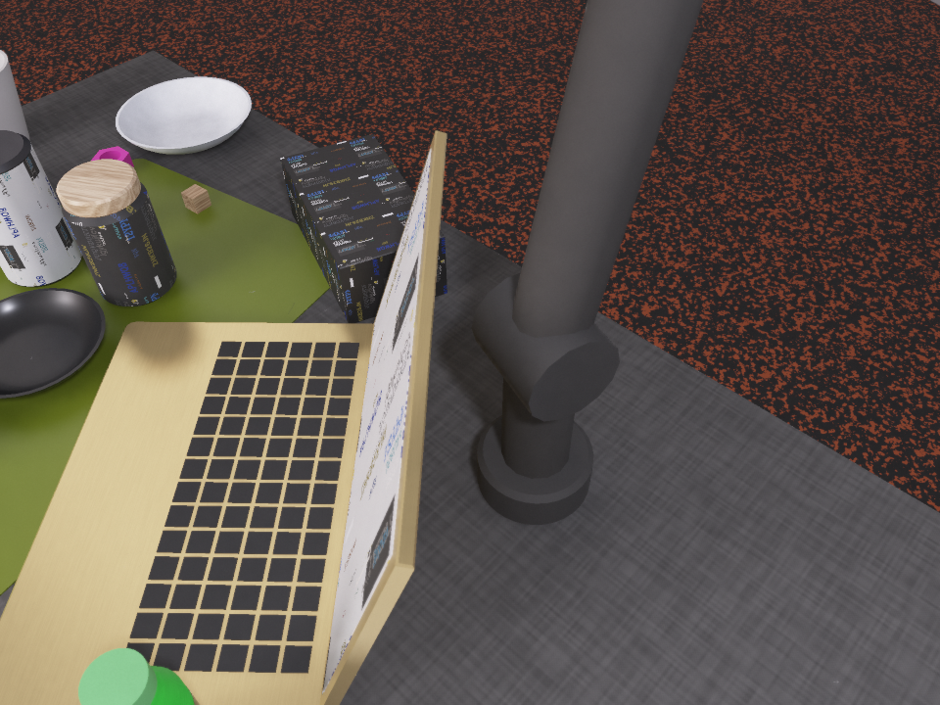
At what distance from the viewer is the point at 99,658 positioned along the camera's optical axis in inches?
14.46

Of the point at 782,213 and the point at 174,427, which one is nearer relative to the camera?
the point at 174,427

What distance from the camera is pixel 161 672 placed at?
0.388m

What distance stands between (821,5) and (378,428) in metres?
3.067

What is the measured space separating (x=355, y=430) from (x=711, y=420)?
0.871ft

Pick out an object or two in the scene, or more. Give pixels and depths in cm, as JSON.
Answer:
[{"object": "block", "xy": [196, 199], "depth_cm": 77.6}]

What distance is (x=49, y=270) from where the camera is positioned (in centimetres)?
70.7

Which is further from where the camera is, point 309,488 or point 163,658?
point 309,488

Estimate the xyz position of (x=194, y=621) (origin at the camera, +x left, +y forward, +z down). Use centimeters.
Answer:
(16.9, 49.7, 16.4)

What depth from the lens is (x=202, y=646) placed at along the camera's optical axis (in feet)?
1.593

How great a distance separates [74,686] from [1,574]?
0.111 metres

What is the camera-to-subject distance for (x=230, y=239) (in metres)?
0.759

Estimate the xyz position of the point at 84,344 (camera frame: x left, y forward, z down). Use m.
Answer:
(0.314, 0.664, -0.007)

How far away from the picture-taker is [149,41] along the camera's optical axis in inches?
110.40

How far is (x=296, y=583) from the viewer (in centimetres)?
51.3

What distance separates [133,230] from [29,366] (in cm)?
13.7

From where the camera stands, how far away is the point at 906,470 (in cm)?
159.0

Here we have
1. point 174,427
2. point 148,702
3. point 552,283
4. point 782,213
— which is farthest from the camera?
point 782,213
